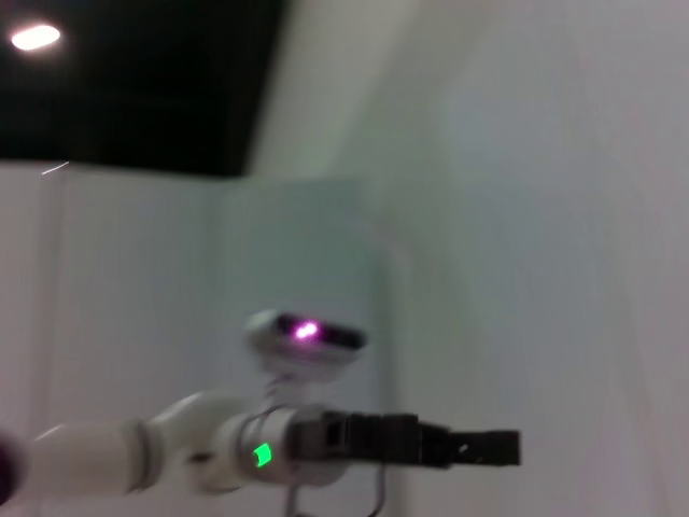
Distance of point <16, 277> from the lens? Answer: 4.9 feet
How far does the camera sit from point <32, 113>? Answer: 14.4 feet
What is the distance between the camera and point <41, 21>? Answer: 12.4 feet
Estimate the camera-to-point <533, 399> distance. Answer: 3.0 feet
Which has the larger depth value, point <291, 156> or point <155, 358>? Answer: point <291, 156>
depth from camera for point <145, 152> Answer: 15.6 feet
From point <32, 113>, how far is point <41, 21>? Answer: 2.6 feet
